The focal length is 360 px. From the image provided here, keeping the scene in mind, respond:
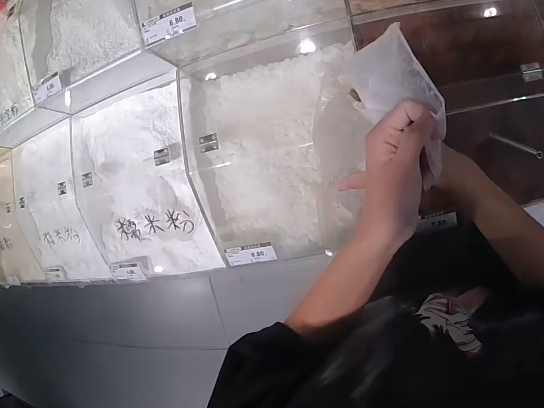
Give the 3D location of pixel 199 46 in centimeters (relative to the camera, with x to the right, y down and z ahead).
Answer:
(-14.6, -27.5, 59.5)

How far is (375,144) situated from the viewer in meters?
0.29

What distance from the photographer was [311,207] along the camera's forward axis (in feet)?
2.27

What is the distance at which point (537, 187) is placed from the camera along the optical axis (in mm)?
532

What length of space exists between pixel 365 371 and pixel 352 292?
0.10 metres

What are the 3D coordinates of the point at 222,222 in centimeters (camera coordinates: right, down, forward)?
(-10.3, 3.9, 73.3)

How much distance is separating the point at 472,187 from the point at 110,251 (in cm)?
75.8

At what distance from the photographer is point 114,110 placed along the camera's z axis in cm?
73.4

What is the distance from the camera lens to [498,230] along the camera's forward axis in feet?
1.12

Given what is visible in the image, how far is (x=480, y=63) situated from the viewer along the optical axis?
0.50 m

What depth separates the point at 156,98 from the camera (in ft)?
2.28

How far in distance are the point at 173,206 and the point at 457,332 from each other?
0.54 meters

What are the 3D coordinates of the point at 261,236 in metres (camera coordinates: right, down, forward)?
(-0.022, 0.065, 0.716)

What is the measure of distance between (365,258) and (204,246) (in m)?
0.43

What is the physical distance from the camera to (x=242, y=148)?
0.72 metres

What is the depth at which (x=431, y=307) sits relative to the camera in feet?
1.04
